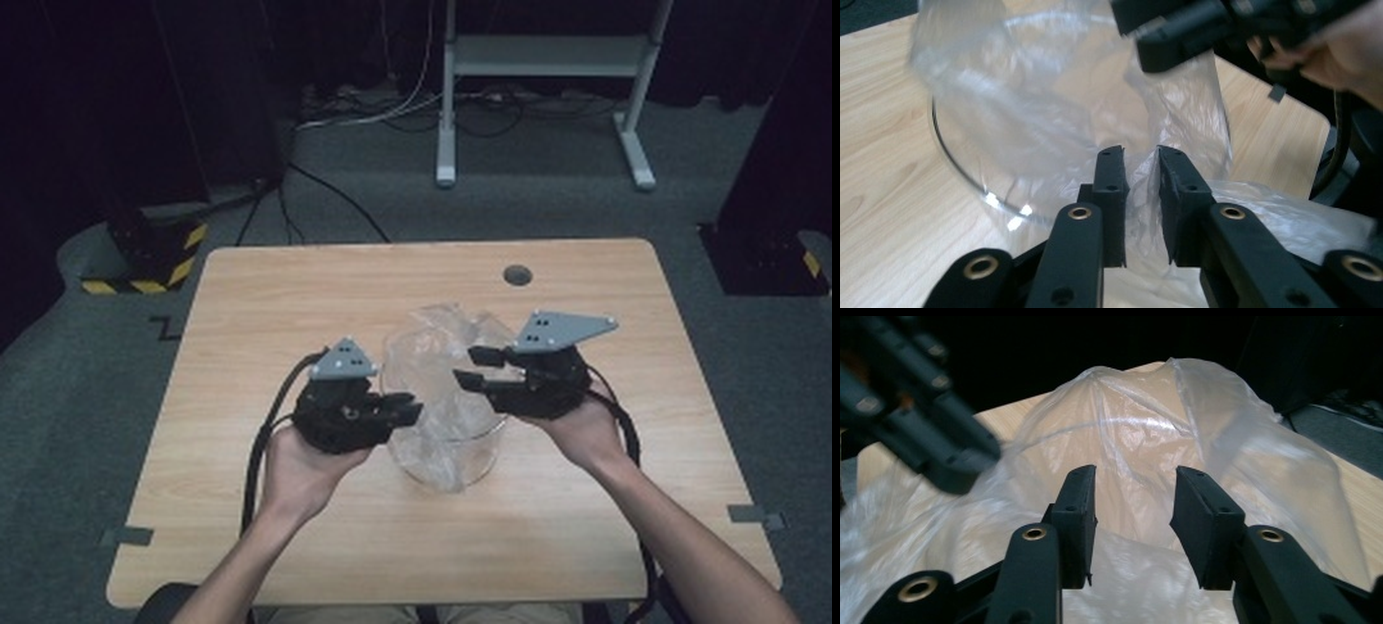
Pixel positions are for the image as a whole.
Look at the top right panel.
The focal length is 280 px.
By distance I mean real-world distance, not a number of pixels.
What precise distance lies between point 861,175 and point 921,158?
51 mm

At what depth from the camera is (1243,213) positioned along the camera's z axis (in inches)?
2.78

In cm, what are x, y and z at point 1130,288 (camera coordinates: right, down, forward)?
(1.6, 11.7, 24.4)

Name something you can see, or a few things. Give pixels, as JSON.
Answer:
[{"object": "plastic bag", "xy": [1051, 104]}]

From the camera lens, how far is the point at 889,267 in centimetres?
22.7

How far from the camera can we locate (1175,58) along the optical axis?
0.130m

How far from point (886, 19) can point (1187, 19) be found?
1801 millimetres

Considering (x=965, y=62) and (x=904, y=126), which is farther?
(x=965, y=62)

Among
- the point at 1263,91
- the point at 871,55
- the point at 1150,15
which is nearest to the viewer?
the point at 1150,15

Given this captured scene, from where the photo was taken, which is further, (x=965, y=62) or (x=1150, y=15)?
(x=965, y=62)

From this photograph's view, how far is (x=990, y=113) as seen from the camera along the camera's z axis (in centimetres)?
30.7

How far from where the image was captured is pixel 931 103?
1.076 ft

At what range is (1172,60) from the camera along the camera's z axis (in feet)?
0.429

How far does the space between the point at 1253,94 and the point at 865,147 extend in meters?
0.522

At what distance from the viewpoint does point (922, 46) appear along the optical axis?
0.359m

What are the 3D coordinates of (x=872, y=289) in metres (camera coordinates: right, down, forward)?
(-0.188, 0.106, 0.217)

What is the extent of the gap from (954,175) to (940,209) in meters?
0.038

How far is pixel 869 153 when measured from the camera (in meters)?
0.280
